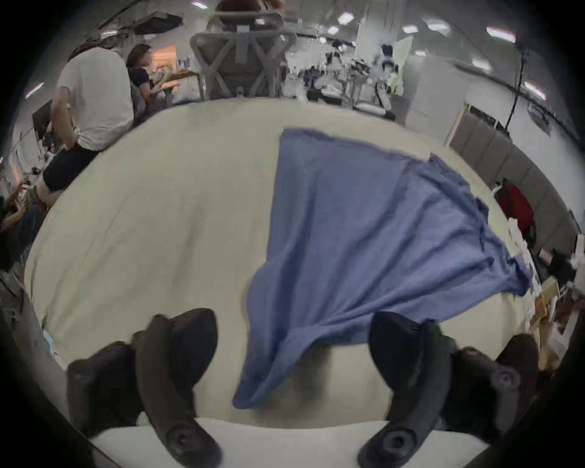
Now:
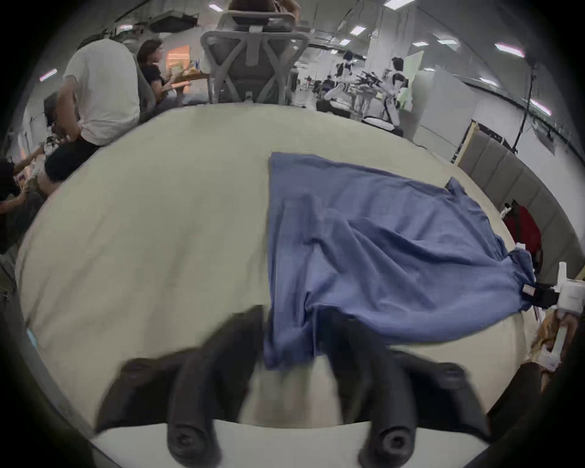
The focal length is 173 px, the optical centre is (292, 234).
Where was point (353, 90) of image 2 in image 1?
[343, 78]
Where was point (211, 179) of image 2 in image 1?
[216, 170]
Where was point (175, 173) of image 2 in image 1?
[181, 167]
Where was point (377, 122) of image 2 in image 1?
[368, 107]
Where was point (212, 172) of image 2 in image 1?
[216, 164]
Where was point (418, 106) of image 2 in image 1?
[409, 90]
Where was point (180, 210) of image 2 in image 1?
[192, 197]
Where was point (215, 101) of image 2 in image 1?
[207, 98]
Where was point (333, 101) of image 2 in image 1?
[323, 89]
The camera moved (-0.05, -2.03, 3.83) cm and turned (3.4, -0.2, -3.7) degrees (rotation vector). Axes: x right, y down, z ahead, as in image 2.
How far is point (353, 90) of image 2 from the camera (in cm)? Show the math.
Match in image 1: (343, 78)
Lens distortion: too large to triangulate
Estimated depth ≈ 258.4 cm
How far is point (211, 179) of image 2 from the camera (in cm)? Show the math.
Match in image 1: (216, 170)
Lens distortion: too large to triangulate
Estimated depth ≈ 23.9 cm
